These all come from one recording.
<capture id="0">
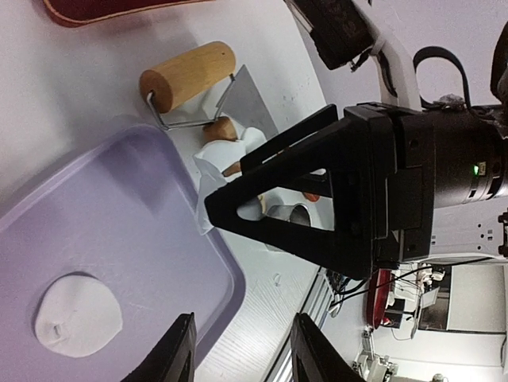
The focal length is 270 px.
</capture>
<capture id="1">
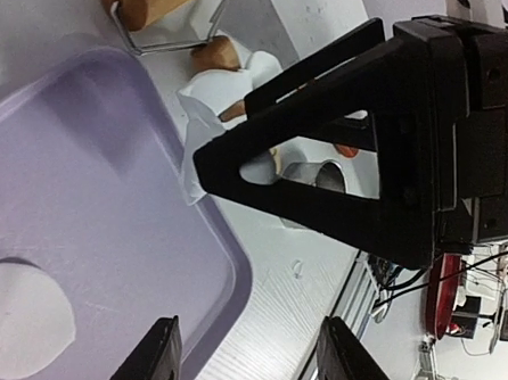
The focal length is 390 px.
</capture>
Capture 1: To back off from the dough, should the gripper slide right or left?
right
